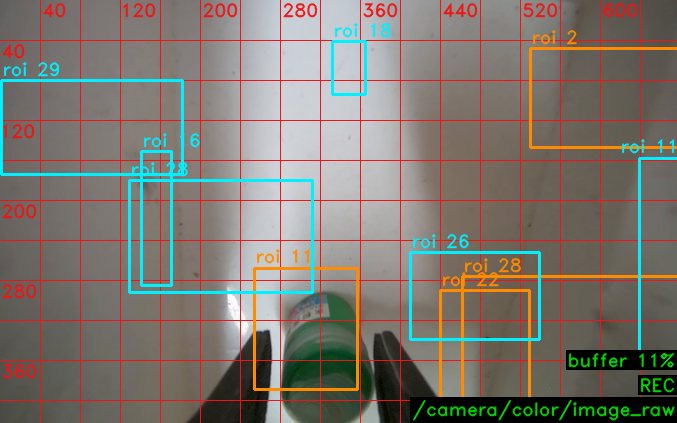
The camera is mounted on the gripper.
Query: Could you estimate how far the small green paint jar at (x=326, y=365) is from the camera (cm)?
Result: 8.2 cm
